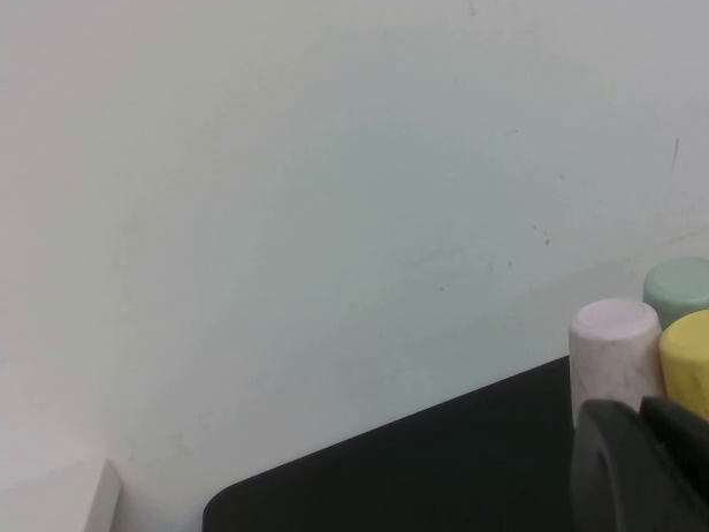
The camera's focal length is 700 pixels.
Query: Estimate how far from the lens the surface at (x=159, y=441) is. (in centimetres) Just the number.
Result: 74.2
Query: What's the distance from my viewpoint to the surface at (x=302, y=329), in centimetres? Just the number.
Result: 72.8
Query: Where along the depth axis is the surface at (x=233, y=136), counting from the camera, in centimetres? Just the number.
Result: 65.2
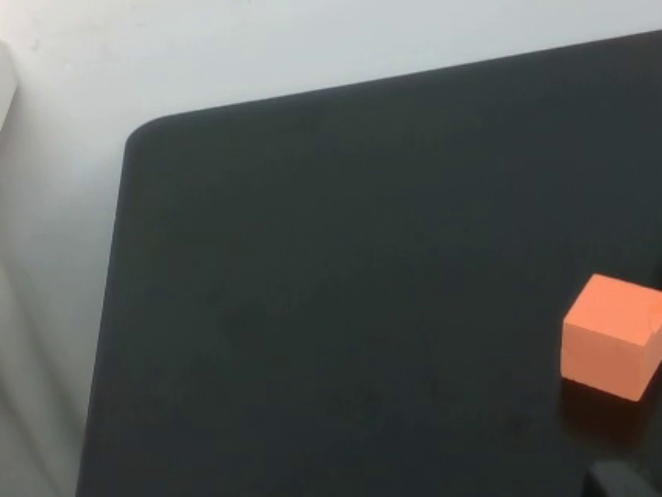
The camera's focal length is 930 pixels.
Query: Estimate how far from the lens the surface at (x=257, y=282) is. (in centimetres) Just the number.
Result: 56.1
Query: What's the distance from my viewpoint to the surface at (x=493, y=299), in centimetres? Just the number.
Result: 52.3
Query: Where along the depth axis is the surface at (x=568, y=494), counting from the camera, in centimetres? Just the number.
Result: 41.6
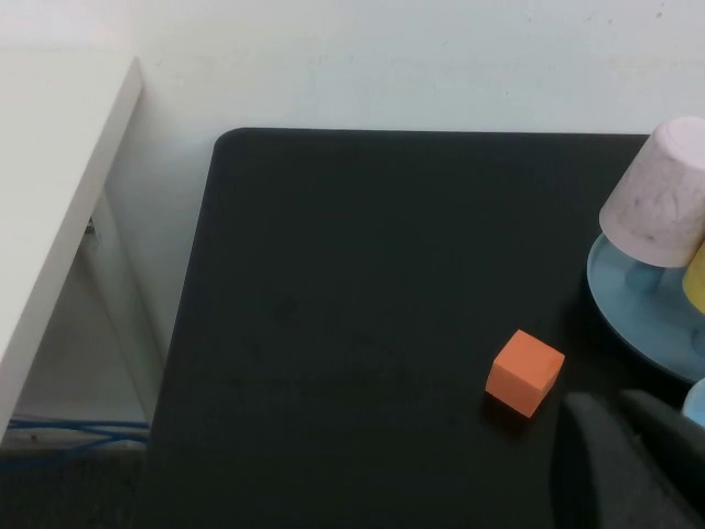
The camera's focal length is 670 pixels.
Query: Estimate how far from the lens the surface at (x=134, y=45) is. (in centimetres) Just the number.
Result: 68.7
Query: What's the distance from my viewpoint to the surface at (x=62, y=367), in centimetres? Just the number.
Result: 114.2
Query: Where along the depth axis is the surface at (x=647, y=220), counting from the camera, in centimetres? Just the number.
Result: 49.4
